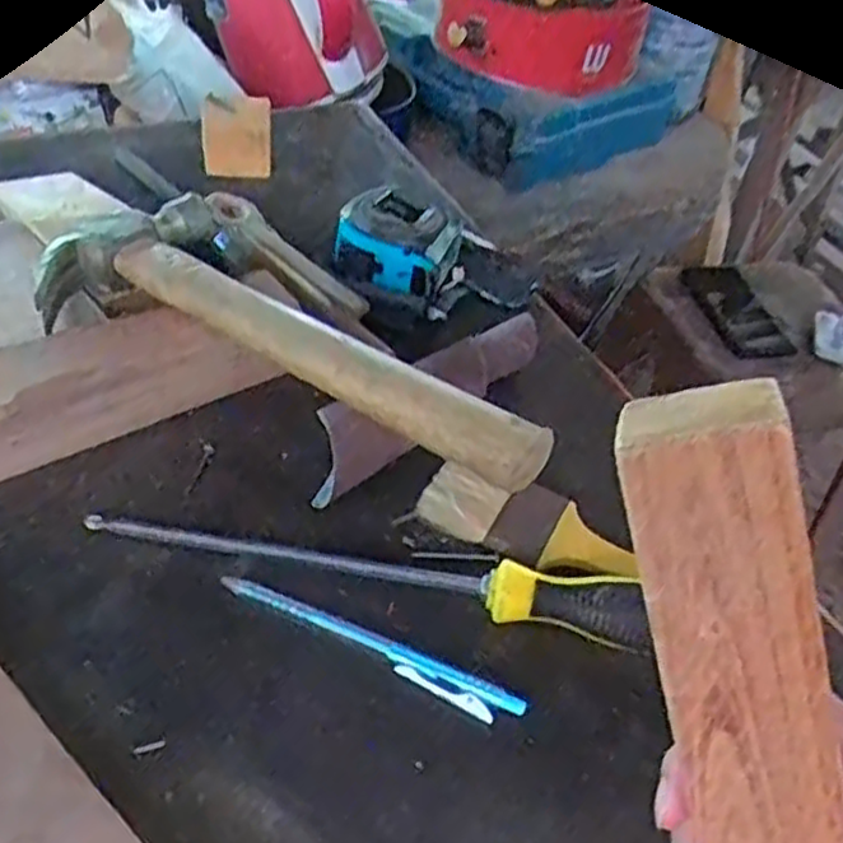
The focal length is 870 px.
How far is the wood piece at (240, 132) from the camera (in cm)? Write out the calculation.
Opposite edges: (237, 96), (237, 179)
Real size across the line of sight ≈ 5.9 cm
Apparent size = 179 - 96 = 83 px
Depth = focal length × real size / apparent size = 870 × 5.9 / 83 = 61.8 cm
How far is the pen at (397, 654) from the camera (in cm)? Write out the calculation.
Opposite edges: (240, 579), (515, 716)
Real size across the line of sight ≈ 13.1 cm
Apparent size = √((515 - 240)² + (716 - 579)²) = 307 px
Depth = focal length × real size / apparent size = 870 × 13.1 / 307 = 37.1 cm
